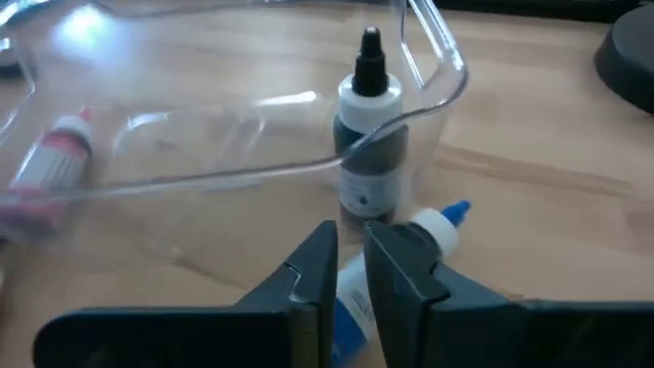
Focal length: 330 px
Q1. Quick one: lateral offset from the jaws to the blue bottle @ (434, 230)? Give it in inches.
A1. right by 1.9 inches

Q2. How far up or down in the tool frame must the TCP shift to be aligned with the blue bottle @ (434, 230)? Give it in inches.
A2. down by 1.2 inches

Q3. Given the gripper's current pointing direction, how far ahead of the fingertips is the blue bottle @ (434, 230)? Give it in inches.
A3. approx. 2.4 inches

